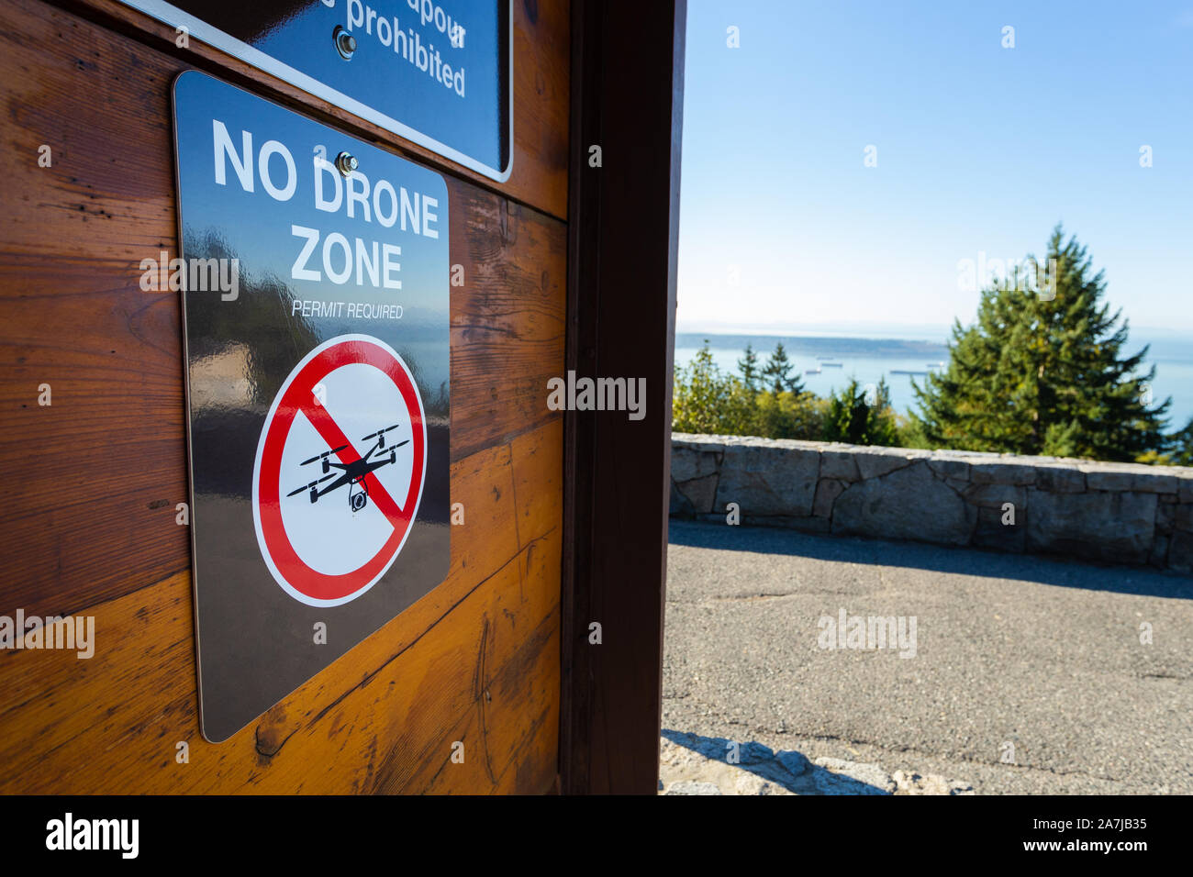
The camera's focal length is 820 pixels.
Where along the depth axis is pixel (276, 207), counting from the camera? ~58 centimeters
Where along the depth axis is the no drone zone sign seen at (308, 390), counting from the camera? ~61 centimeters
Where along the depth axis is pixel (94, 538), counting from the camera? ~48 centimeters
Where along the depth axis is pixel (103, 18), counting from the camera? ~47 centimeters
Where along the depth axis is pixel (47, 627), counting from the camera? ~46 centimeters
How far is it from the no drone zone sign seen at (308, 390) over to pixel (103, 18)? ~26 centimeters
